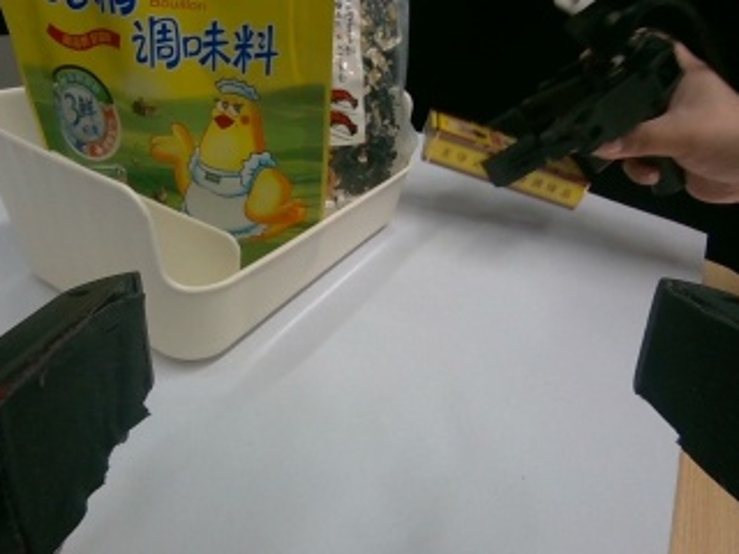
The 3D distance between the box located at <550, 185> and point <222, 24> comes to 0.26 m.
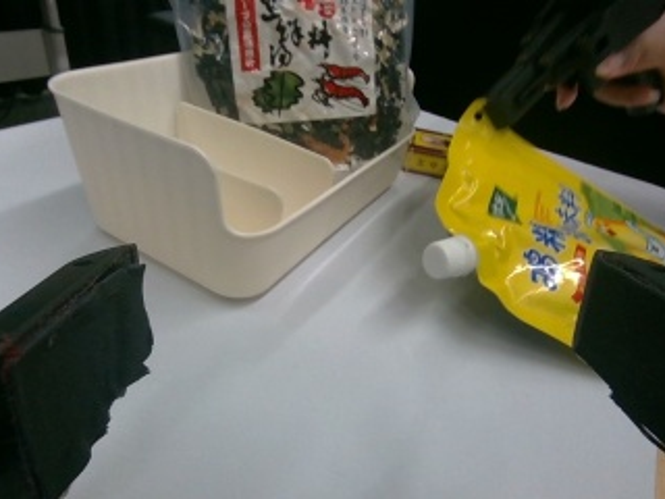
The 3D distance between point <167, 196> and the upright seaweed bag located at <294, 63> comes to 0.14 m.
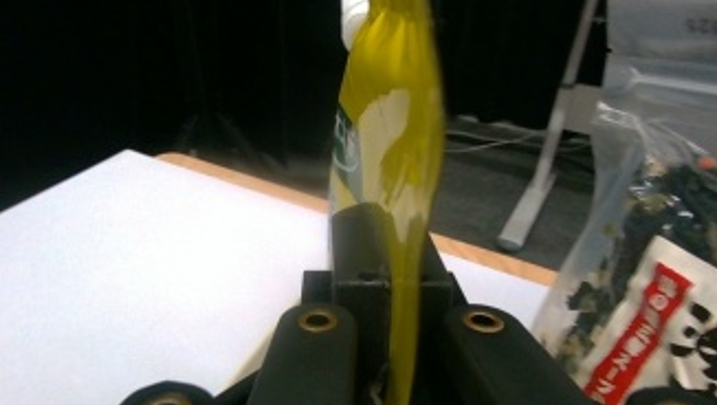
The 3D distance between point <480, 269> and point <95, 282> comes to 0.31 m.
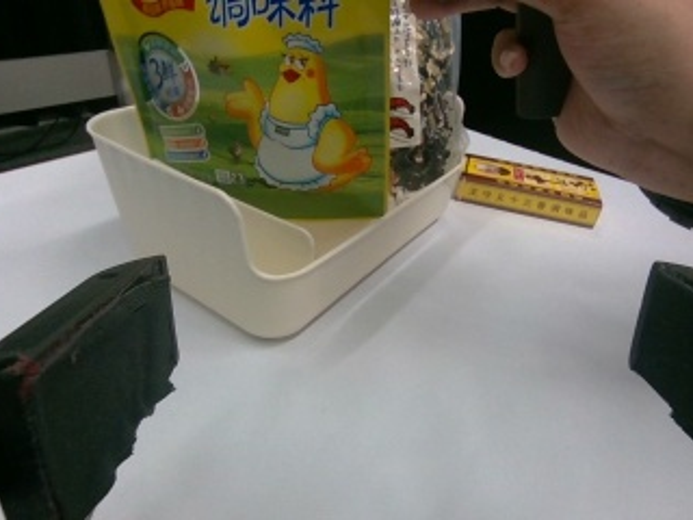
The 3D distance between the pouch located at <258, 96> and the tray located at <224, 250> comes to 0.08 m.
